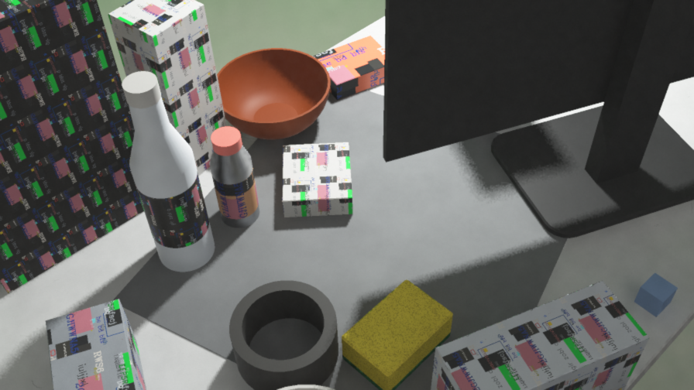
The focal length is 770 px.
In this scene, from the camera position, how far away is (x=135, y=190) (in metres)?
0.844

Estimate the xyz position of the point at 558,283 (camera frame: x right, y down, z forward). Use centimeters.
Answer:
(21.8, 9.1, 79.1)

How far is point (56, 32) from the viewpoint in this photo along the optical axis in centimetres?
67.2

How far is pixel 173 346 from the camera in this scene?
2.464 feet

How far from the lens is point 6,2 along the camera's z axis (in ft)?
2.130

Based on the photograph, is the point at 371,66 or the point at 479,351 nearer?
the point at 479,351

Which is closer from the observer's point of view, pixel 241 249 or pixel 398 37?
pixel 398 37

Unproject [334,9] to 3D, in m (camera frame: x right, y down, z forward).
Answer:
(-0.041, -0.602, 2.491)

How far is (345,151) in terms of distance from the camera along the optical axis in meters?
0.889

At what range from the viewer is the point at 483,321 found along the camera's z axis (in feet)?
2.495

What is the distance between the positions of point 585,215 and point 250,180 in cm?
36.5

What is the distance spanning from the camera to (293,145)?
898mm

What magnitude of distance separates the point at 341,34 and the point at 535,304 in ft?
5.741

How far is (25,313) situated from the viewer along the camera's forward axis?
2.565 feet

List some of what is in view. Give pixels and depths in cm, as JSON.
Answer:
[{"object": "sponge", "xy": [396, 336], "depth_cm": 70.7}, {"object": "bottle", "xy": [233, 179], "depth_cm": 79.4}, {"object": "box", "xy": [317, 179], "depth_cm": 85.9}]

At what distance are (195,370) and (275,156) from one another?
29.4 cm

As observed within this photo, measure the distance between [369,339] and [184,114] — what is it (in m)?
0.325

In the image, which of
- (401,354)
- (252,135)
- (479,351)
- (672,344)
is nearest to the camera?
(479,351)
